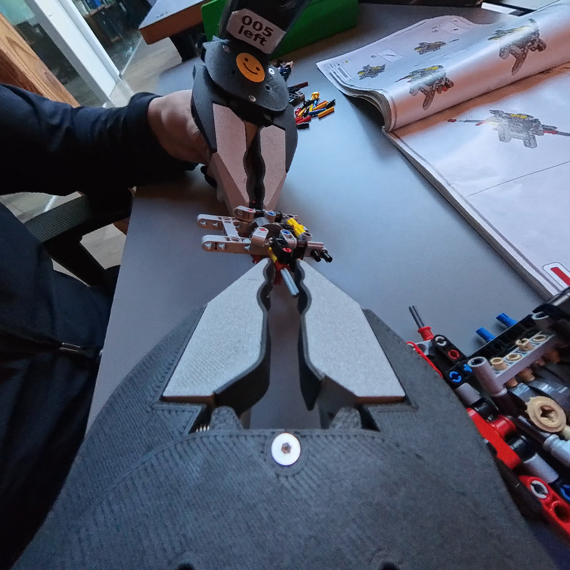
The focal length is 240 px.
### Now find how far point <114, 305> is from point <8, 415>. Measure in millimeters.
114 millimeters

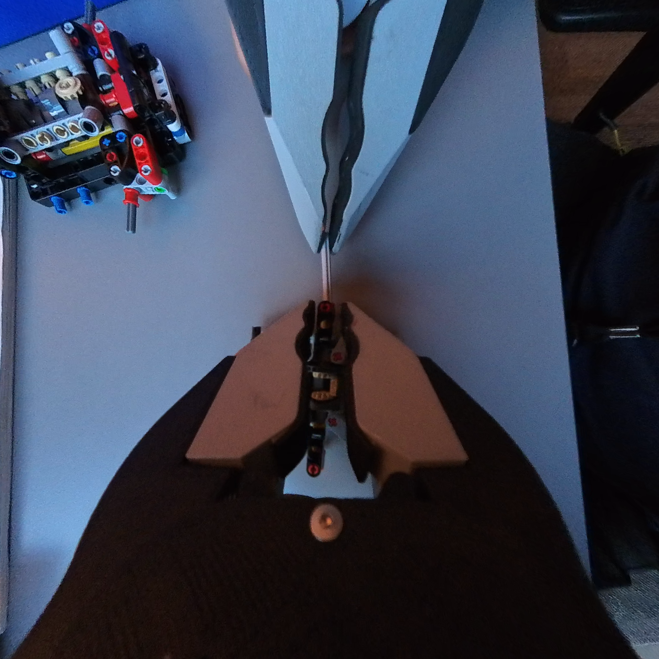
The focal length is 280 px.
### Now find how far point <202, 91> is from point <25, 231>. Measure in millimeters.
135 millimeters

